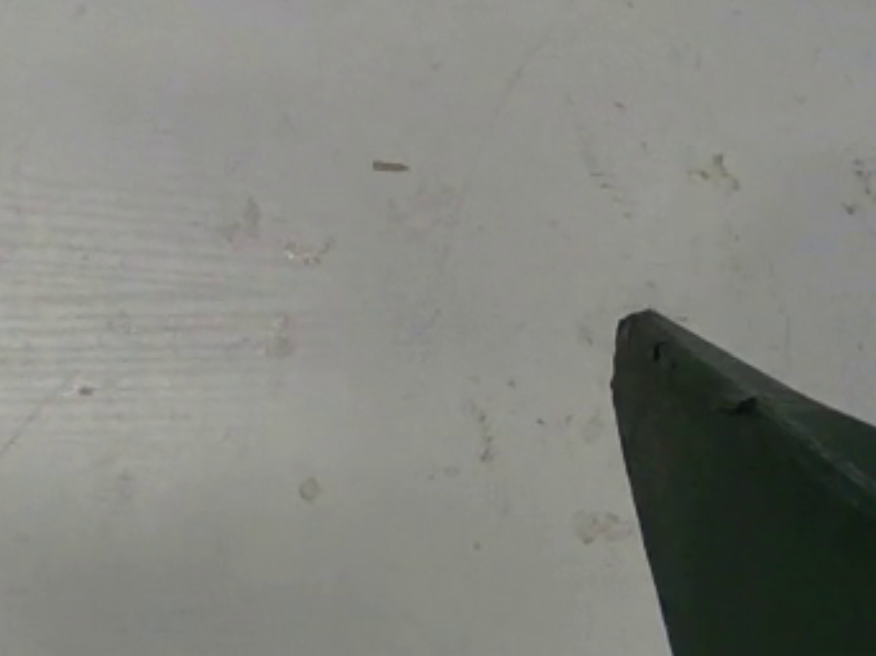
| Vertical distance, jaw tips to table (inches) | 8 |
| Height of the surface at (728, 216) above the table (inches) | 0 |
